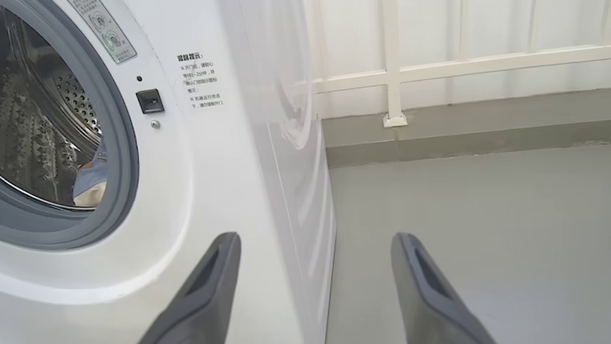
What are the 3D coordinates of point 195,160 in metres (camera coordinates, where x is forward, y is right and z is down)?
(0.356, -0.103, -0.011)

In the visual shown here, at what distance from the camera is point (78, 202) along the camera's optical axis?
549mm

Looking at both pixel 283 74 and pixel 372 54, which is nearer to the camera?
pixel 283 74

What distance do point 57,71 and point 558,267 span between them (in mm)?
962

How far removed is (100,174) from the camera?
55.1 cm

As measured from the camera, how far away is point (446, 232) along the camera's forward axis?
32.66 inches

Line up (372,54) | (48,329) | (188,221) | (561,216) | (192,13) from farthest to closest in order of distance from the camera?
(372,54) > (561,216) > (48,329) > (188,221) > (192,13)

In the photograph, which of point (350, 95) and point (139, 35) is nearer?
point (139, 35)

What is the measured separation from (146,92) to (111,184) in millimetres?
119

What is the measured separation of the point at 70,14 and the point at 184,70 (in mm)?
112

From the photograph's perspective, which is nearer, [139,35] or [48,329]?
[139,35]

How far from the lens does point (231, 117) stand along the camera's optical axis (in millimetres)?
330

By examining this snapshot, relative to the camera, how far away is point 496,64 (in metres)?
1.034

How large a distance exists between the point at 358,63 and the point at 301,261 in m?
0.748

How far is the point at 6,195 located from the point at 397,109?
3.004 feet

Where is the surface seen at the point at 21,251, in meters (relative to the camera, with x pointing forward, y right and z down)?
(0.476, -0.364, 0.102)

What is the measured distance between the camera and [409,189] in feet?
3.279

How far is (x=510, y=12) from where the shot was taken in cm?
100.0

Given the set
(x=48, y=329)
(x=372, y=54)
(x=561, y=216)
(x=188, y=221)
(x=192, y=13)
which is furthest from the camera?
(x=372, y=54)

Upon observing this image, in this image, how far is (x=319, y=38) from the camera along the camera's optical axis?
1.042 m

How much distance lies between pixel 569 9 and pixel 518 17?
0.129 m

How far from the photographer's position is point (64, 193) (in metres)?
0.571

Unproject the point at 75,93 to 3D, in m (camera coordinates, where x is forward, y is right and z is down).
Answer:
(0.686, -0.416, -0.143)
